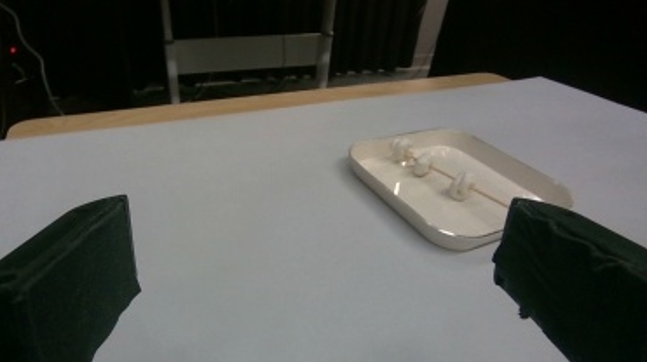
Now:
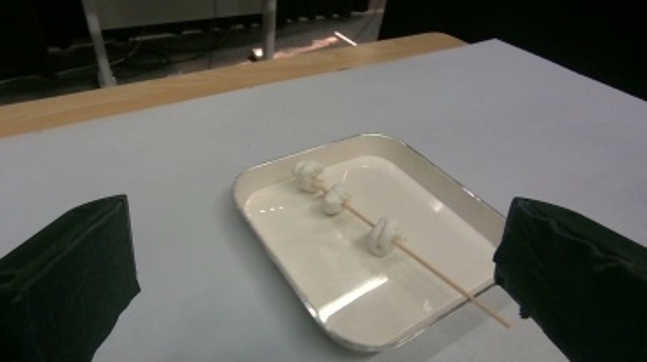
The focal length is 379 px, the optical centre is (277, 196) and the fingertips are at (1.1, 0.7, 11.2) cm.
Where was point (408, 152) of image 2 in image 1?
[476, 142]
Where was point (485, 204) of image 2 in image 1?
[541, 174]
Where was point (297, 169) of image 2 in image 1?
[394, 144]
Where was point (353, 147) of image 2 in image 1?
[432, 135]
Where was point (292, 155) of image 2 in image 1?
[386, 138]
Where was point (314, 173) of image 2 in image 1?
[406, 146]
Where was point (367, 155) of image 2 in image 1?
[442, 143]
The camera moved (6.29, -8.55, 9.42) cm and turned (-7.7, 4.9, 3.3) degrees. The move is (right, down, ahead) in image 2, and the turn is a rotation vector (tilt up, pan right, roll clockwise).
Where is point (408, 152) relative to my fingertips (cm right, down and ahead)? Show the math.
Same point in image 1: (476, 142)
Lens distortion: small
Corrected for the turn = (476, 142) rotated by (7.7, -4.9, -3.3) degrees = (437, 81)
Disparity in y = 81 - 152 = -71 px
Pixels from centre = 81 - 196 = -115 px
Depth = (focal length * move down - pixels from centre * move ahead) / disparity = (379 * (-8.55) - (-115) * 9.42) / (-71) = (-3240.45 - (-1083.3)) / (-71) = -2157.15 / (-71) = 30.4 cm
Right of the camera = (x - centre x) * depth / focal length = (408 - 277) * 30.4 / 379 = 10.5 cm
Down from the camera = (y - centre y) * depth / focal length = (152 - 196) * 30.4 / 379 = -3.5 cm
Offset = (right, down, depth) - fingertips = (10.5, -3.5, 30.4) - (1.1, 0.7, 11.2) = (9.4, -4.2, 19.2) cm
Between the fingers? no
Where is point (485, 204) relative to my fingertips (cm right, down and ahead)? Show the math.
Same point in image 1: (541, 174)
Lens distortion: small
Corrected for the turn = (541, 174) rotated by (7.7, -4.9, -3.3) degrees = (497, 111)
Disparity in y = 111 - 204 = -93 px
Pixels from centre = 111 - 196 = -85 px
Depth = (focal length * move down - pixels from centre * move ahead) / disparity = (379 * (-8.55) - (-85) * 9.42) / (-93) = (-3240.45 - (-800.7)) / (-93) = -2439.75 / (-93) = 26.2 cm
Right of the camera = (x - centre x) * depth / focal length = (485 - 277) * 26.2 / 379 = 14.4 cm
Down from the camera = (y - centre y) * depth / focal length = (204 - 196) * 26.2 / 379 = 0.6 cm
Offset = (right, down, depth) - fingertips = (14.4, 0.6, 26.2) - (1.1, 0.7, 11.2) = (13.3, -0.1, 15.0) cm
Between the fingers? no
